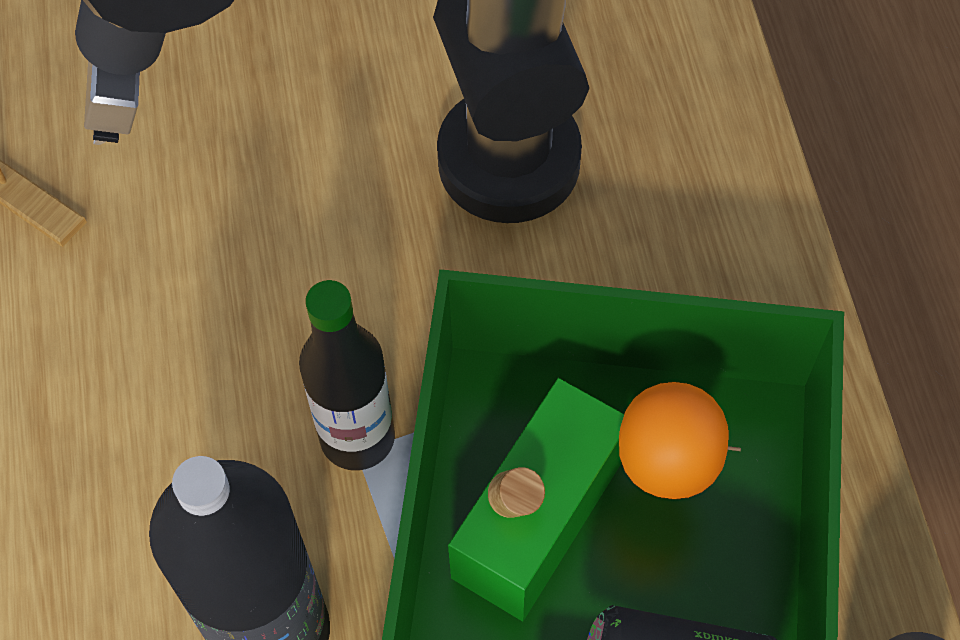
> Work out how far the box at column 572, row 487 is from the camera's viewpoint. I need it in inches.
43.6
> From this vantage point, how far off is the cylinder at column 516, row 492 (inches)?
42.1
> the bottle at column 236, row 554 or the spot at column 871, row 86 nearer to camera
bottle at column 236, row 554
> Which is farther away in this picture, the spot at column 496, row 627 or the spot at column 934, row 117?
spot at column 934, row 117
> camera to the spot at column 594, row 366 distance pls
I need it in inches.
48.8
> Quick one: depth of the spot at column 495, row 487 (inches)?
42.4
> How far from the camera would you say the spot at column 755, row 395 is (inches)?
48.3
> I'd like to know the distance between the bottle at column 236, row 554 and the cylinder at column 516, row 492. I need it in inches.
9.3
